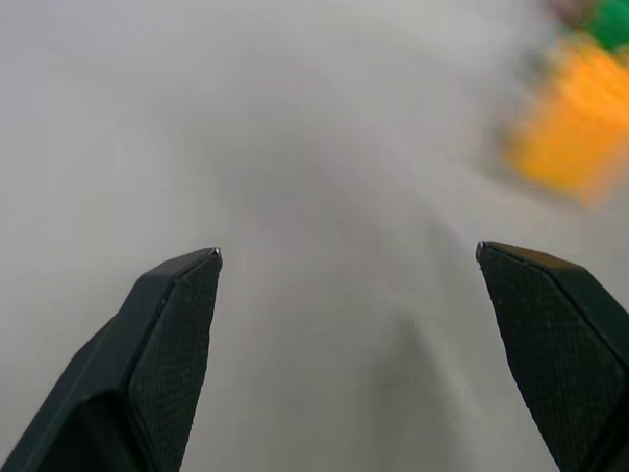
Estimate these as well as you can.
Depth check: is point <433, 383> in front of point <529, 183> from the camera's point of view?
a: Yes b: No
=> a
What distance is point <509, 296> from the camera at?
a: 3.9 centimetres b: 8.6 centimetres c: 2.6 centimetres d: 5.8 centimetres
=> b
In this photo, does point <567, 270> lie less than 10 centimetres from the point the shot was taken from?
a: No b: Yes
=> b
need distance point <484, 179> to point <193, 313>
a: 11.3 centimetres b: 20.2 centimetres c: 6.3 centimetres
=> a
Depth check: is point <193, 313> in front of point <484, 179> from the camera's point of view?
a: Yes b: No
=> a
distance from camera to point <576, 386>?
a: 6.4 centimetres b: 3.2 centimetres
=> a
